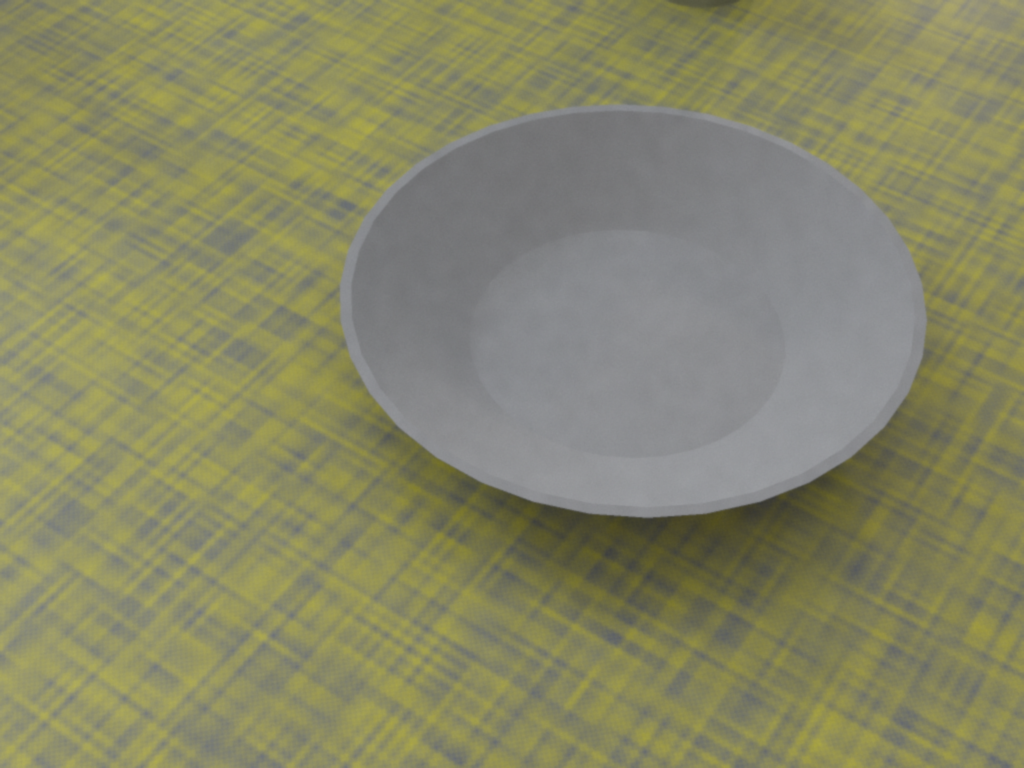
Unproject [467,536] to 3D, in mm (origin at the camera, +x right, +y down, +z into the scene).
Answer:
(-11, 38, 377)

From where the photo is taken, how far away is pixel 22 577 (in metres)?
0.369

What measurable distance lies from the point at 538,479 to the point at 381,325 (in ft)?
0.216

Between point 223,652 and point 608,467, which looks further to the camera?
point 608,467

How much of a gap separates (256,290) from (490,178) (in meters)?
0.075

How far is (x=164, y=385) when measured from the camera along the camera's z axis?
0.411 meters

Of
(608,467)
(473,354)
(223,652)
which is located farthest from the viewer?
(473,354)

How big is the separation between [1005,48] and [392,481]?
0.271 metres

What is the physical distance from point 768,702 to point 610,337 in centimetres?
11.6

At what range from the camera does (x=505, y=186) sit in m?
0.443

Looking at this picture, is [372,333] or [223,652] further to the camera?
[372,333]

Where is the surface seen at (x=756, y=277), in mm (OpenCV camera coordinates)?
(70, -30, 432)

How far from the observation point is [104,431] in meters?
0.400

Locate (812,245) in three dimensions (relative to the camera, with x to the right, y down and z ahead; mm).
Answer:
(85, -39, 428)

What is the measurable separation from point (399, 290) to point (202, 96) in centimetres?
12.9

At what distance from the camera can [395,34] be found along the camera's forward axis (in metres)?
0.519

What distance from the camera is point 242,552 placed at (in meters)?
0.373

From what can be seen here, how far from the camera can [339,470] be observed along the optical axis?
0.391 meters

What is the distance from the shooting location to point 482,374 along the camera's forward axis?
1.337 ft

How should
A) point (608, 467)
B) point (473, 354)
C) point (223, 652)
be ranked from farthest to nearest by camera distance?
point (473, 354) > point (608, 467) > point (223, 652)

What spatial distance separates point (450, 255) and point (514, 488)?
3.81 inches

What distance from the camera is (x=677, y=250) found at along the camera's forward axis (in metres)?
0.440
